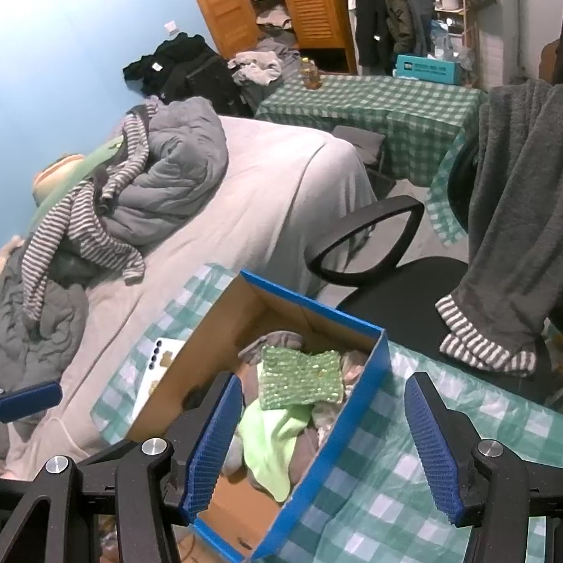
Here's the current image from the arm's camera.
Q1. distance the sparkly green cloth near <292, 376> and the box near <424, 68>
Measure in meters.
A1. Straight line: 1.906 m.

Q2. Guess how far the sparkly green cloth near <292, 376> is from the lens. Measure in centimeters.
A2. I'd estimate 42.0 cm.

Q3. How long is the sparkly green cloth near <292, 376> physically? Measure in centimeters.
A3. 10.2 cm.

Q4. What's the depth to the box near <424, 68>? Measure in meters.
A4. 1.609 m, roughly.

